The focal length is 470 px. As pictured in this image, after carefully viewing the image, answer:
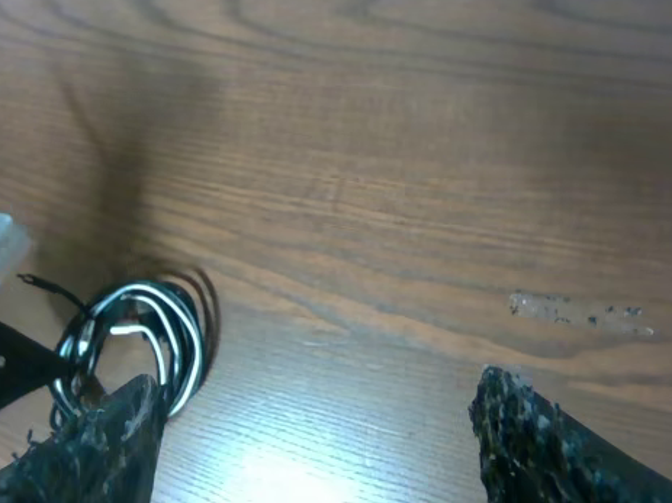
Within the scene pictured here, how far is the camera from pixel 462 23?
1.127 feet

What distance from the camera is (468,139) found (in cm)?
33.1

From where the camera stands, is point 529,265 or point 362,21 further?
point 362,21

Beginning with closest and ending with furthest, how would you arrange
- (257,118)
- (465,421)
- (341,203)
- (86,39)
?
(465,421) < (341,203) < (257,118) < (86,39)

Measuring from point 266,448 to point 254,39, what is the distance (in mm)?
317

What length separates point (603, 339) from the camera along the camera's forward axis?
295mm

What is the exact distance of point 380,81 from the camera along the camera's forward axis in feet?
1.15

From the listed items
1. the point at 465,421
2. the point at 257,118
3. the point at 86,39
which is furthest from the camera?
the point at 86,39

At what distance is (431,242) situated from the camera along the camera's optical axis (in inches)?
12.82

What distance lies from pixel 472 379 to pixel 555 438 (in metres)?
0.25

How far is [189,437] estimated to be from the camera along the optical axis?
1.125 ft

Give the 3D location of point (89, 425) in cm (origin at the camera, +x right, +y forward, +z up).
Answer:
(-3.8, 7.0, -2.7)

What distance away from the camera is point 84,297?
37.9 centimetres

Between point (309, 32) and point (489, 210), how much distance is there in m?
0.20

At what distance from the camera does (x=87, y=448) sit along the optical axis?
0.07 m

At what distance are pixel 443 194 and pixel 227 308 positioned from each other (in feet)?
0.58

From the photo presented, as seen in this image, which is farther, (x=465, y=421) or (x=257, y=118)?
(x=257, y=118)

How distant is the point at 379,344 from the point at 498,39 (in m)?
0.23

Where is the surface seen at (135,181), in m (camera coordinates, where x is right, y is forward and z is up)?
(-0.168, 0.385, 0.058)

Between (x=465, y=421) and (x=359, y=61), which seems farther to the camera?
(x=359, y=61)

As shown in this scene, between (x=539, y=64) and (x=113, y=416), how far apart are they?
0.34 m

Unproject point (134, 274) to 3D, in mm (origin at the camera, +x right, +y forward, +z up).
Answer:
(-164, 373, -19)

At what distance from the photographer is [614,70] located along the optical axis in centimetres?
31.7
